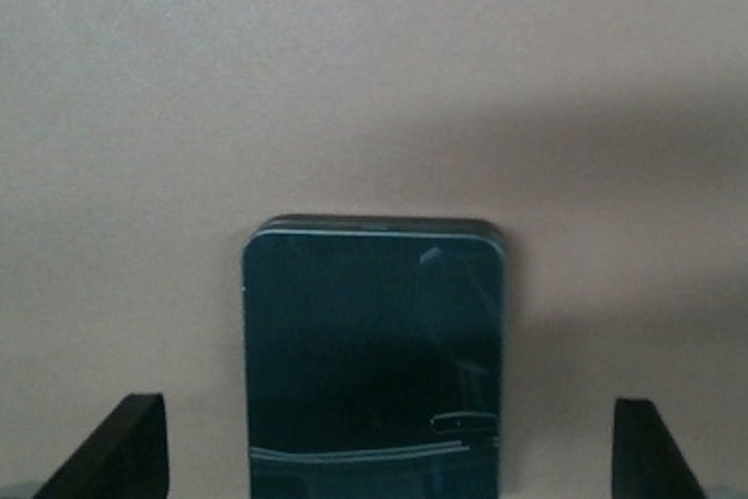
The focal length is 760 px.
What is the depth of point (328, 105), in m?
0.213
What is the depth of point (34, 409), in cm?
23.0
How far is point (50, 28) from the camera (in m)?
0.214
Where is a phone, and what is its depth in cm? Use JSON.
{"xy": [374, 315], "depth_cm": 20.6}
